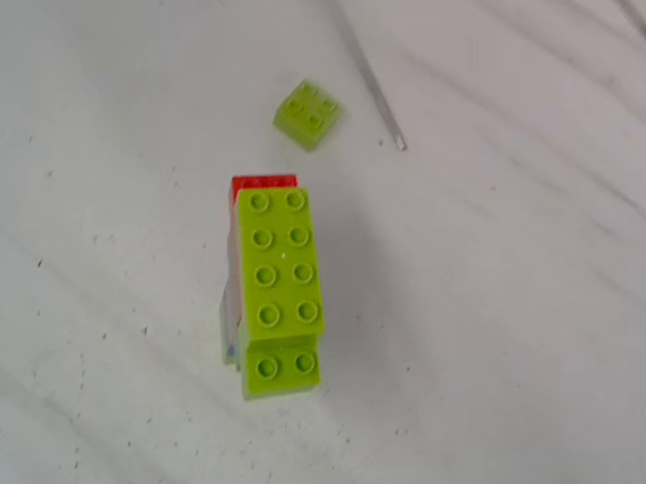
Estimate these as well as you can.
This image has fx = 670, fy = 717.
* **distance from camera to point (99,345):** 38.4 centimeters
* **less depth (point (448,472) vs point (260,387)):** point (260,387)
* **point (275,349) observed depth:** 30.1 centimeters
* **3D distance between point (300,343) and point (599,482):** 23.3 centimeters
